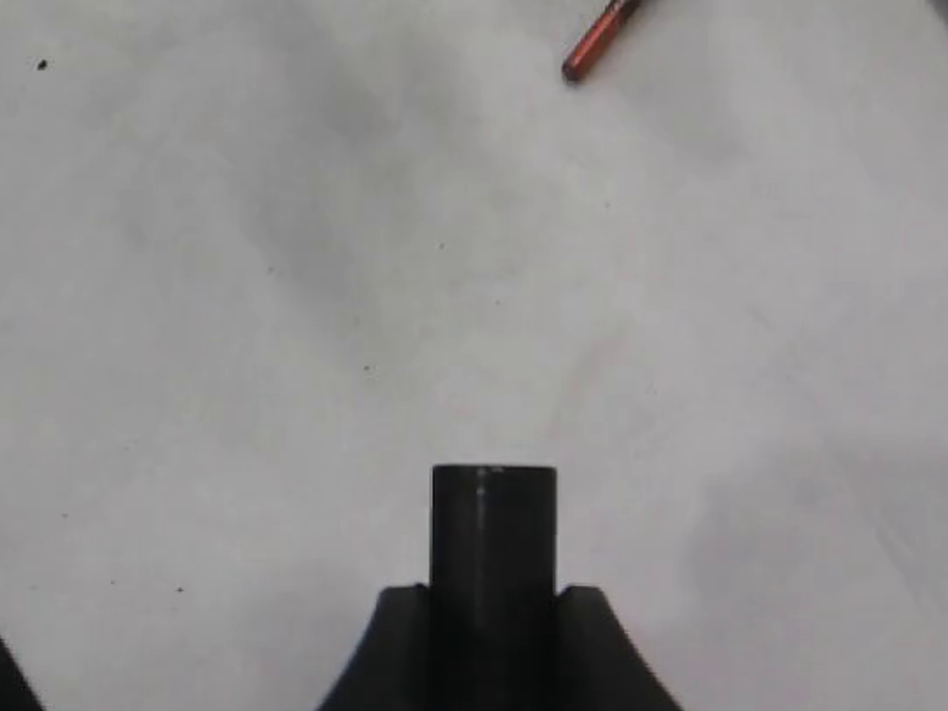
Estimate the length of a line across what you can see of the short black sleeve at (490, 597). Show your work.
True span ≈ 1.6 cm
Edge pixels: (430, 597), (554, 597)
Apparent span = 554 − 430 = 124 px
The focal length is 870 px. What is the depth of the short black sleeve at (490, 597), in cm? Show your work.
Depth = focal length × true span ÷ apparent span = 870 × 1.6 ÷ 124 = 11.2 cm
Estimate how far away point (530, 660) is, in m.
0.110
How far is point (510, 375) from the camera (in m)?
0.330
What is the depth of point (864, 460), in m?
0.343
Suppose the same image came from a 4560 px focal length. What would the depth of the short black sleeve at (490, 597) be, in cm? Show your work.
Depth = focal length × true span ÷ apparent span = 4560 × 1.6 ÷ 124 = 58.8 cm
